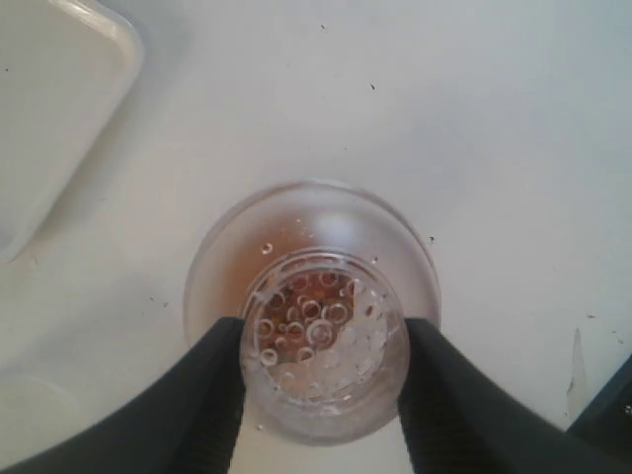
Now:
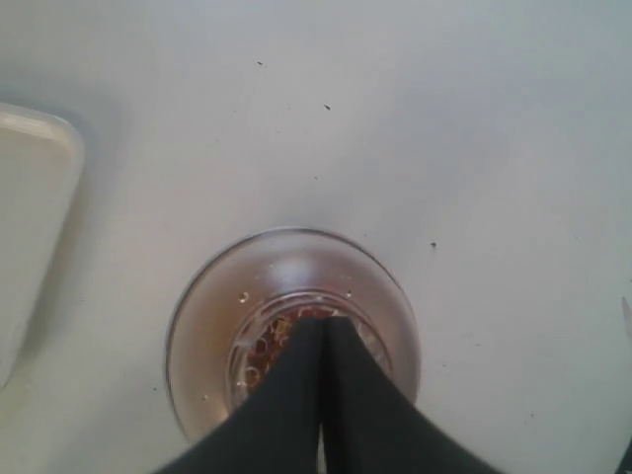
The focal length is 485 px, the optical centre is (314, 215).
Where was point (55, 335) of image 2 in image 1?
[73, 224]
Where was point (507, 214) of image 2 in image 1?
[502, 229]
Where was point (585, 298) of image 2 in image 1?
[546, 319]
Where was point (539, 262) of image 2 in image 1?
[518, 277]
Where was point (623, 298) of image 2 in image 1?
[577, 327]
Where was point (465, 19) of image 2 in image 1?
[516, 44]
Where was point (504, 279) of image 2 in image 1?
[484, 285]
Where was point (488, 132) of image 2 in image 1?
[507, 152]
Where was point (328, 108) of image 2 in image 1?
[372, 86]
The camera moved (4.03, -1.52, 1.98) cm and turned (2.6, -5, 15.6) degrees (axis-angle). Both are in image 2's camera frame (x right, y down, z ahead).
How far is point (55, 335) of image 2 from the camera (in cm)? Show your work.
Same point in image 1: (73, 224)
Lens distortion: small
Without the rotation = (73, 224) rotated by (-2.6, 5, -15.6) degrees = (136, 302)
Shift in x = 136 − 55 = 81 px
Pixels from centre = 136 − 314 = -178 px
Depth = (focal length × move right − pixels from centre × move ahead) ÷ shift = (485 × 4.03 − (-178) × 1.98) ÷ 81 = (1954.55 − (-352.44)) ÷ 81 = 2306.99 ÷ 81 = 28.5 cm
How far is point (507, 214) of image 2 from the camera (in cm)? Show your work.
Same point in image 1: (502, 229)
Lens distortion: small
Without the rotation = (502, 229) rotated by (-2.6, 5, -15.6) degrees = (552, 193)
Shift in x = 552 − 507 = 45 px
Pixels from centre = 552 − 314 = 238 px
Depth = (focal length × move right − pixels from centre × move ahead) ÷ shift = (485 × 4.03 − 238 × 1.98) ÷ 45 = (1954.55 − 471.24) ÷ 45 = 1483.31 ÷ 45 = 33.0 cm
